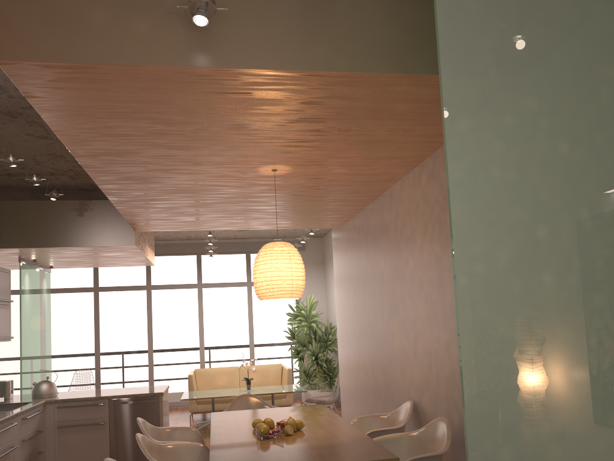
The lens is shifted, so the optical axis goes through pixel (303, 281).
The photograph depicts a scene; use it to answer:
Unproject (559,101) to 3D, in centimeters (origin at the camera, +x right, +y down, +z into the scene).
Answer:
(77, -54, 160)

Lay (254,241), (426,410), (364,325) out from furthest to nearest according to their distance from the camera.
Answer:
(254,241) > (364,325) > (426,410)

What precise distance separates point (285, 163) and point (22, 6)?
2.04 m

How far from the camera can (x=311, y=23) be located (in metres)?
2.61

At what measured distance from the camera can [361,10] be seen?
2.66 metres

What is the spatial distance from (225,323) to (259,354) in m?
0.97

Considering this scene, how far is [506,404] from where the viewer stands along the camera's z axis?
1.49 metres

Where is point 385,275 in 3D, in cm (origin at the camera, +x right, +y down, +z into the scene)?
(81, -6, 519)

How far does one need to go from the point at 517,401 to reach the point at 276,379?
8.50m

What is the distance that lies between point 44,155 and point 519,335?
5274 millimetres

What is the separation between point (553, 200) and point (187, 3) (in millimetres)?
1764

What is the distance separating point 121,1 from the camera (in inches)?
96.9

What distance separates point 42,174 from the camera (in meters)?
6.04

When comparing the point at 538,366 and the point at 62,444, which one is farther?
the point at 62,444

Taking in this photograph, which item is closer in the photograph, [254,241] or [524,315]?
[524,315]

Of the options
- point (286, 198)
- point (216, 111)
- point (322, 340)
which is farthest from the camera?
point (322, 340)

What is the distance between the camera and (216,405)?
8995mm

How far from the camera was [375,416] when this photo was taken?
15.7 ft

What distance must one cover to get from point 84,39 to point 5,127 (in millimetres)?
2740

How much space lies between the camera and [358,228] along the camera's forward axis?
20.0ft

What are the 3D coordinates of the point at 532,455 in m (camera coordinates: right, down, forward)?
(0.64, 0.49, 1.49)

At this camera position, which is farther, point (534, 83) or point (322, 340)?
point (322, 340)

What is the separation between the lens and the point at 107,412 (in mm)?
5629
